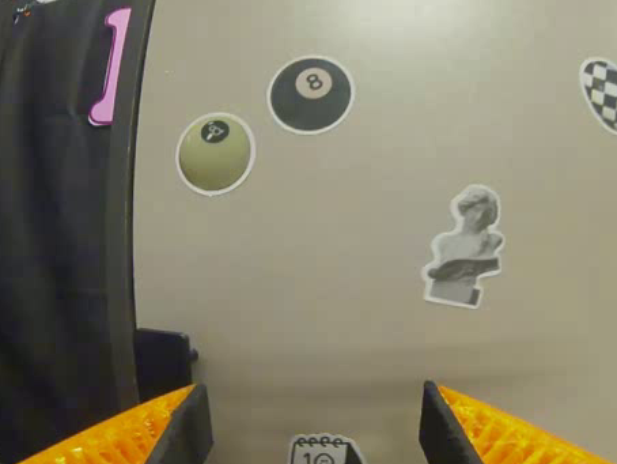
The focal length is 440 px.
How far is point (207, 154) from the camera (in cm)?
23.0
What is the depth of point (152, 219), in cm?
23.1
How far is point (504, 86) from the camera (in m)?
0.204
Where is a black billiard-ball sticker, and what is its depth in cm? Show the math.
Pixel: (313, 83)
Edge pixels: (268, 95), (352, 95)
Apparent size = 352 - 268 = 84 px
True size ~ 4.5 cm
Distance = focal length * true size / apparent size = 440 * 4.5 / 84 = 23.6 cm
